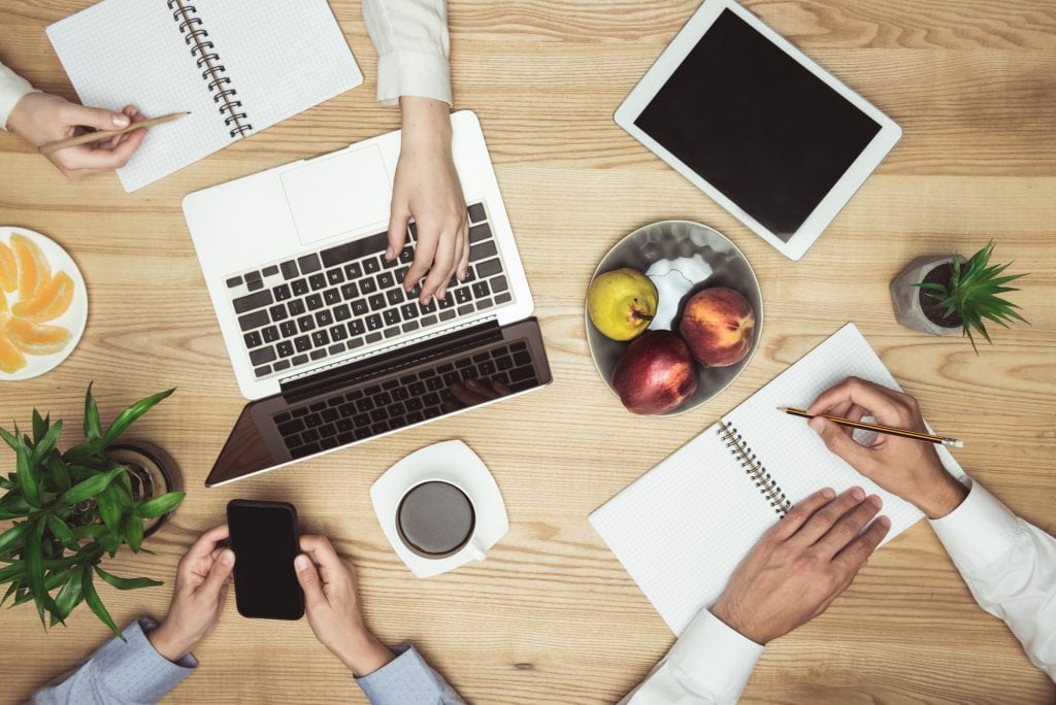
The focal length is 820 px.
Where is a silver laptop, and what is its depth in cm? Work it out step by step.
Position in the image: (355, 304)
Edge pixels: (216, 310), (529, 295)
Span in the image = sqrt((529 - 216)^2 + (310 - 295)^2) = 313 px
Actual span ≈ 31.8 cm
Distance from the camera = focal length * actual span / span in the image = 820 * 31.8 / 313 = 83.3 cm
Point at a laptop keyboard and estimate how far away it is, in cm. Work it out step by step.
Position in the image: (353, 298)
Edge pixels: (238, 325), (500, 266)
Span in the image = sqrt((500 - 238)^2 + (325 - 266)^2) = 269 px
Actual span ≈ 27.1 cm
Distance from the camera = focal length * actual span / span in the image = 820 * 27.1 / 269 = 82.6 cm
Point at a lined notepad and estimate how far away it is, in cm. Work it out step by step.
Position in the image: (739, 484)
Edge pixels: (631, 573), (885, 367)
Span in the image = sqrt((885 - 631)^2 + (573 - 367)^2) = 327 px
Actual span ≈ 33.8 cm
Distance from the camera = focal length * actual span / span in the image = 820 * 33.8 / 327 = 84.8 cm
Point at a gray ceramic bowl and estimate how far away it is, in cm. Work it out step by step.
Position in the image: (719, 275)
Edge pixels: (666, 414), (690, 221)
Span in the image = sqrt((690 - 666)^2 + (414 - 221)^2) = 194 px
Actual span ≈ 19.6 cm
Distance from the camera = focal length * actual span / span in the image = 820 * 19.6 / 194 = 82.8 cm
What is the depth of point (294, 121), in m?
0.841
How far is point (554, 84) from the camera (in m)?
0.839
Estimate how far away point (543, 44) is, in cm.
83.8
